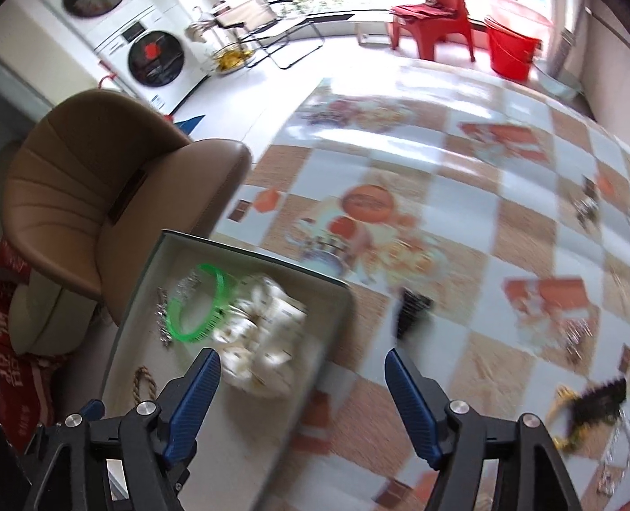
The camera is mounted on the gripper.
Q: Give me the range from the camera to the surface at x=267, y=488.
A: Approx. 15.0cm
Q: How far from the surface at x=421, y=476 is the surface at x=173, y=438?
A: Approx. 17.9cm
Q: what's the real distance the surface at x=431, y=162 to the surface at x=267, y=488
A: Approx. 32.1cm
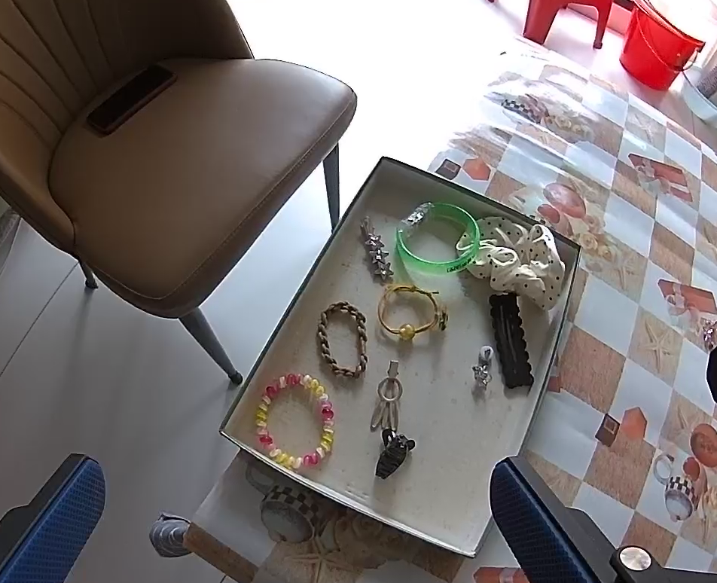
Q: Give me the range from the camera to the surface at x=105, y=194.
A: Approx. 59.8cm
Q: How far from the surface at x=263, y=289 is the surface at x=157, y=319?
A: Approx. 25.8cm
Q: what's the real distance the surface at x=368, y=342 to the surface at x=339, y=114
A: Approx. 44.9cm
